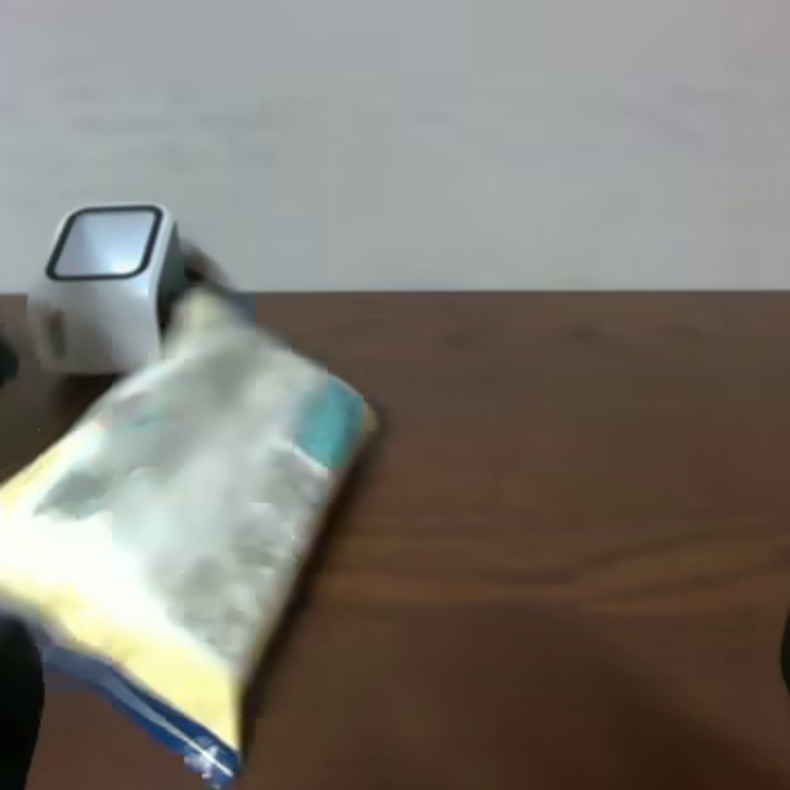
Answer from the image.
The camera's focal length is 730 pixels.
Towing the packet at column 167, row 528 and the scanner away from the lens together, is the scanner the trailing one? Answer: no
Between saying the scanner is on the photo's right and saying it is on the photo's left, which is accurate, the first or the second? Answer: the second
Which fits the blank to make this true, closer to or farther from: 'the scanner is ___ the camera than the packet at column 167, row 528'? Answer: farther from
